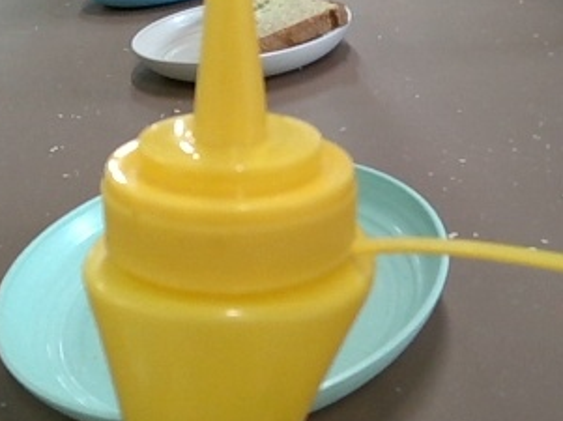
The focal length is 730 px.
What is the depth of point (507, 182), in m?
0.404
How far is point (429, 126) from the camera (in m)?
0.482
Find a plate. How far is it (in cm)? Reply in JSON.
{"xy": [43, 322], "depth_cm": 31.7}
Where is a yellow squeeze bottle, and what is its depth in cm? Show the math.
Position in the image: (225, 275)
Edges: (99, 241), (340, 344)
Size in the image = √((340 − 99)² + (344 − 241)²) = 262 px
Actual size ≈ 3.8 cm
Distance = focal length × actual size / size in the image = 730 × 3.8 / 262 = 10.6 cm
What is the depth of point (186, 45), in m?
0.676
